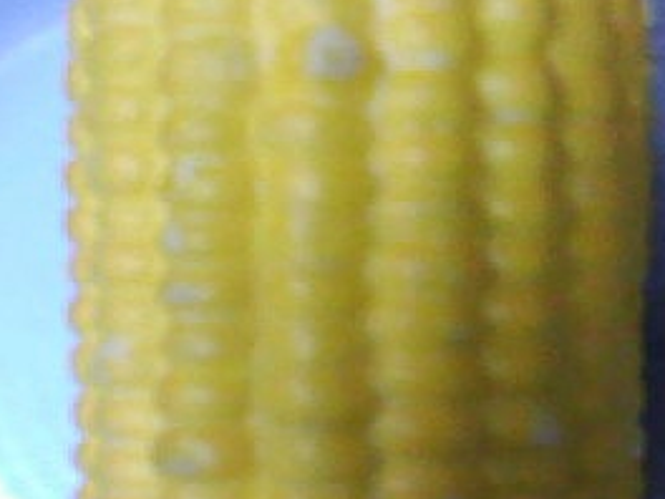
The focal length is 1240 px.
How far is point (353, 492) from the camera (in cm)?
8.1
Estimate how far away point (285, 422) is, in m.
0.082
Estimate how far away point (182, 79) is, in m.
0.086
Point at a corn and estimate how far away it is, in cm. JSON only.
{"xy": [358, 18], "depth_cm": 8.4}
